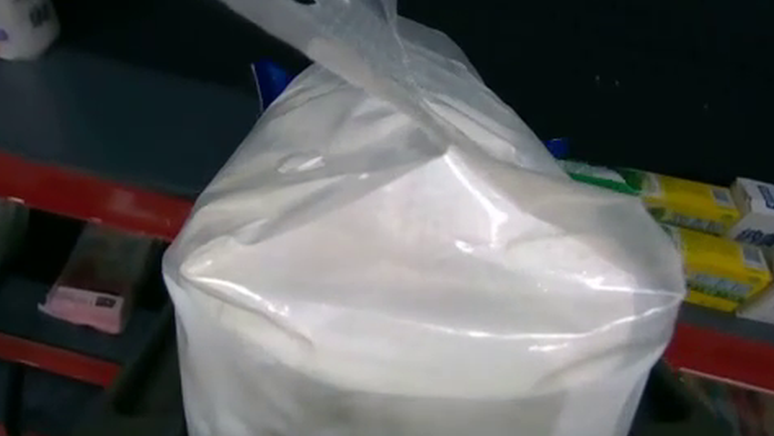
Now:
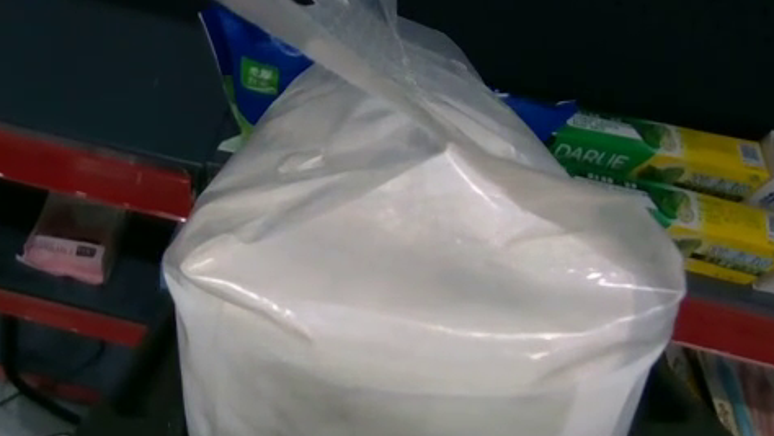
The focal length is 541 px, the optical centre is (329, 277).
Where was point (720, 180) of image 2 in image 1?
[698, 219]
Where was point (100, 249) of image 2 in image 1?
[119, 300]
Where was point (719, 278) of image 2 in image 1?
[704, 305]
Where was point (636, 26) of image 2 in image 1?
[614, 97]
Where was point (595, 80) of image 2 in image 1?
[581, 140]
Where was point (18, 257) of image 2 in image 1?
[40, 306]
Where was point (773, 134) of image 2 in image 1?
[739, 180]
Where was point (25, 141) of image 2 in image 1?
[79, 179]
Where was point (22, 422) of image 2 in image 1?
out of view
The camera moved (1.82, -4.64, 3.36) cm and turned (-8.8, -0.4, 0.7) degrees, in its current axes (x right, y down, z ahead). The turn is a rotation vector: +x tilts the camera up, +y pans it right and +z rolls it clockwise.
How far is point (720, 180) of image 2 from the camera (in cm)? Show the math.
Match in image 1: (698, 219)
Lens distortion: small
With the camera's turn undone = (698, 219) rotated by (8.8, 0.4, -0.7) degrees = (713, 128)
Disparity in y = 128 - 180 = -52 px
Pixels from centre = 128 - 277 = -149 px
Depth = (focal length * move down - pixels from centre * move ahead) / disparity = (541 * (-4.64) - (-149) * 3.36) / (-52) = (-2510.24 - (-500.64)) / (-52) = -2009.6 / (-52) = 38.6 cm
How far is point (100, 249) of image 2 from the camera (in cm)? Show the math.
Match in image 1: (119, 300)
Lens distortion: small
With the camera's turn undone = (119, 300) rotated by (8.8, 0.4, -0.7) degrees = (122, 219)
Disparity in y = 219 - 249 = -30 px
Pixels from centre = 219 - 277 = -58 px
Depth = (focal length * move down - pixels from centre * move ahead) / disparity = (541 * (-4.64) - (-58) * 3.36) / (-30) = (-2510.24 - (-194.88)) / (-30) = -2315.36 / (-30) = 77.2 cm
